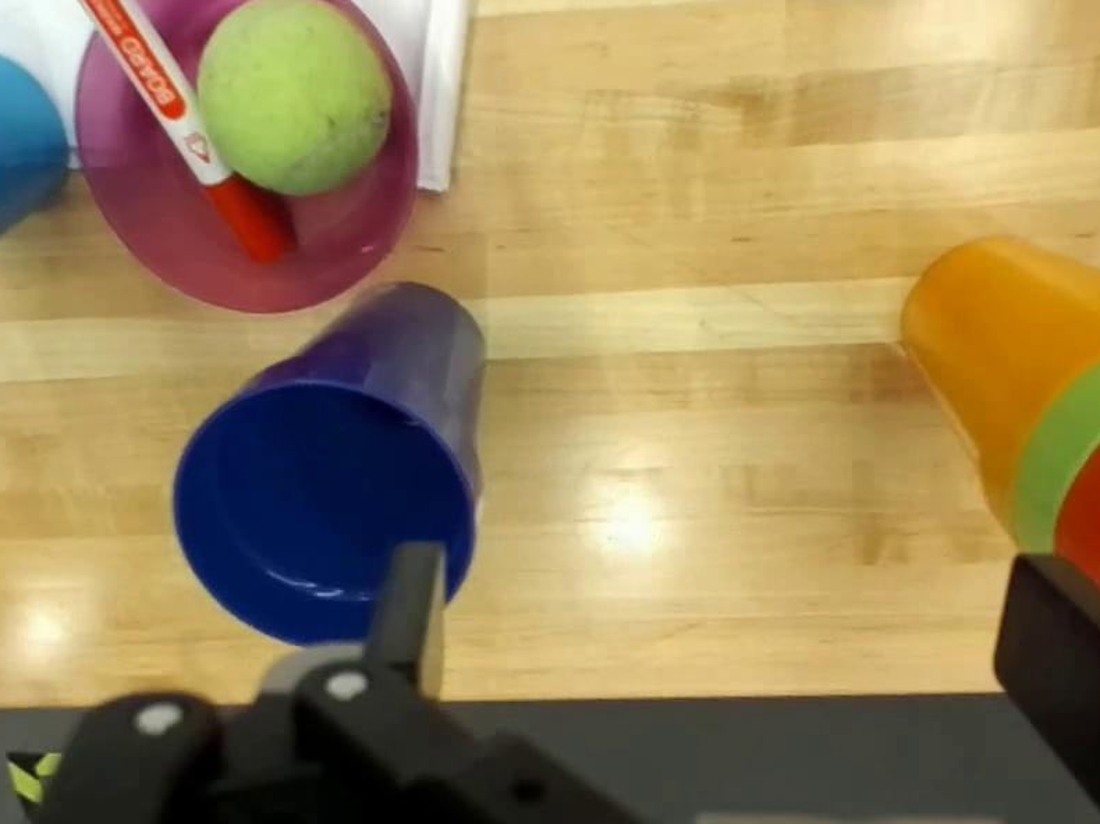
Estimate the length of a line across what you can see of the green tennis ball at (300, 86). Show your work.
Real size ~ 6.1 cm
Edges: (226, 161), (358, 29)
Size in the image = sqrt((358 - 226)**2 + (161 - 29)**2) = 187 px
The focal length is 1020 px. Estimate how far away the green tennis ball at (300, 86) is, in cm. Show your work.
Distance from the camera = focal length * real size / size in the image = 1020 * 6.1 / 187 = 33.3 cm
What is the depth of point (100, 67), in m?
0.34
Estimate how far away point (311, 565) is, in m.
0.33
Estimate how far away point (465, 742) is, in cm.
10.3
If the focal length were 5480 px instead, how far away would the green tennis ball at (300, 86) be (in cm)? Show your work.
Distance from the camera = focal length * real size / size in the image = 5480 * 6.1 / 187 = 178.8 cm
